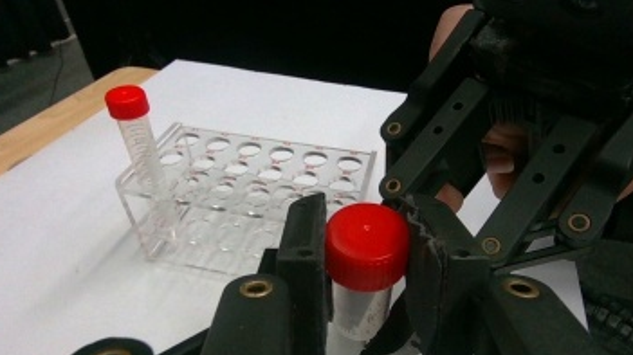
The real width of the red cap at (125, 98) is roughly 19 mm.
